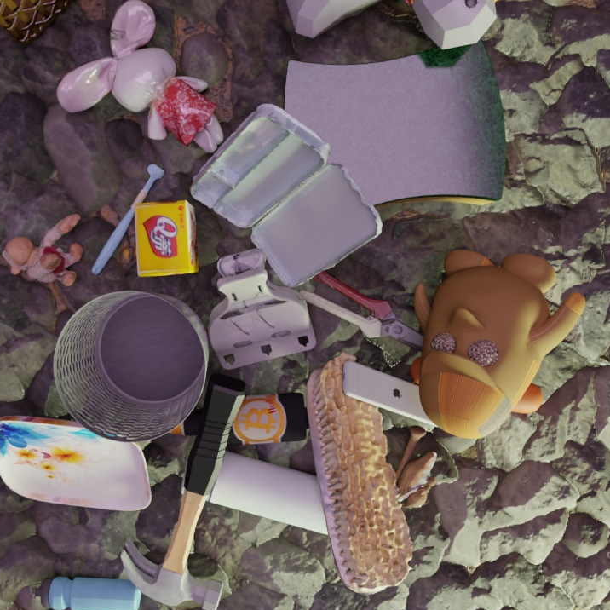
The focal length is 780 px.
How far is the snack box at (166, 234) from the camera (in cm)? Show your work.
Opposite edges: (166, 202), (166, 276)
True span across the view ≈ 8.7 cm
Span in pixels = 276 - 202 = 74 px
Depth = focal length × true span / span in pixels = 780 × 8.7 / 74 = 91.7 cm
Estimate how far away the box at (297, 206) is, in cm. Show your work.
Opposite edges: (226, 139), (347, 256)
True span across the view ≈ 18.9 cm
Span in pixels = √((347 - 226)² + (256 - 139)²) = 168 px
Depth = focal length × true span / span in pixels = 780 × 18.9 / 168 = 87.7 cm
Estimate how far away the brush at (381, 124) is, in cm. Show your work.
Opposite edges: (284, 109), (503, 109)
True span across the view ≈ 25.9 cm
Span in pixels = 503 - 284 = 219 px
Depth = focal length × true span / span in pixels = 780 × 25.9 / 219 = 92.2 cm
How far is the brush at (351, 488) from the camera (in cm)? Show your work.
Opposite edges: (327, 362), (382, 591)
True span across the view ≈ 27.4 cm
Span in pixels = √((382 - 327)² + (591 - 362)²) = 236 px
Depth = focal length × true span / span in pixels = 780 × 27.4 / 236 = 90.6 cm
